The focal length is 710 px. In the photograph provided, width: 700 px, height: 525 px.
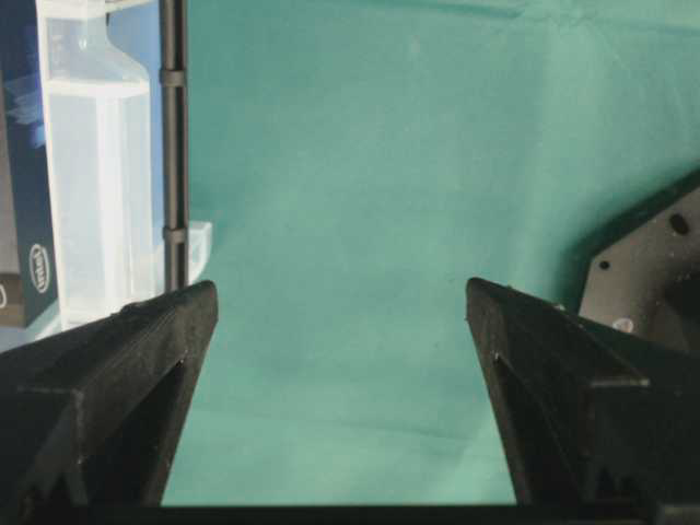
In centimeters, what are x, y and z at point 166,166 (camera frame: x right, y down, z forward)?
(-6.7, -4.0, 26.7)

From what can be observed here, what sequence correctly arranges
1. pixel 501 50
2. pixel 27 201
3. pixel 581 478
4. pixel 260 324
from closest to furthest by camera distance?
pixel 581 478 < pixel 27 201 < pixel 501 50 < pixel 260 324

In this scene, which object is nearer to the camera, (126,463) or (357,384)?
(126,463)

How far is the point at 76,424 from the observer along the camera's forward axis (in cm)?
9.3

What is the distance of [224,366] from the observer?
0.42 m

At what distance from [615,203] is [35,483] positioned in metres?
0.34

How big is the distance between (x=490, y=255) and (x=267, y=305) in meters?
0.13

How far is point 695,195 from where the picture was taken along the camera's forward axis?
0.34 metres

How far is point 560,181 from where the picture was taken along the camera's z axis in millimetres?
365

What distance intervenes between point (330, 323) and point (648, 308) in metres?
0.17

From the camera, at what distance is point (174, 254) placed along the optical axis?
281 mm

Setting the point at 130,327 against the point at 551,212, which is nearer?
the point at 130,327

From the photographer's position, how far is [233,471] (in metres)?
0.45

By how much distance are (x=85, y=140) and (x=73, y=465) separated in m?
0.13

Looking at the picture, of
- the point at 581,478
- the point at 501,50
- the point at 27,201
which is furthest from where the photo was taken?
the point at 501,50

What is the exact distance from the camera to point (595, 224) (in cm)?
37.3

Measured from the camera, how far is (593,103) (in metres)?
0.35

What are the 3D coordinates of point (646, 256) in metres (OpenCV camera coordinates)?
(0.150, -0.008, 0.355)

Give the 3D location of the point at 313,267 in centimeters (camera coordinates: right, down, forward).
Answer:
(-1.8, -0.3, 39.1)

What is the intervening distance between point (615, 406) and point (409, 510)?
0.102 feet

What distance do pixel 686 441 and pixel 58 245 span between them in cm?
18.3

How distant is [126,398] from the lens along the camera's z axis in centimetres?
11.0

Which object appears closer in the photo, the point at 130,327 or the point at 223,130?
the point at 130,327
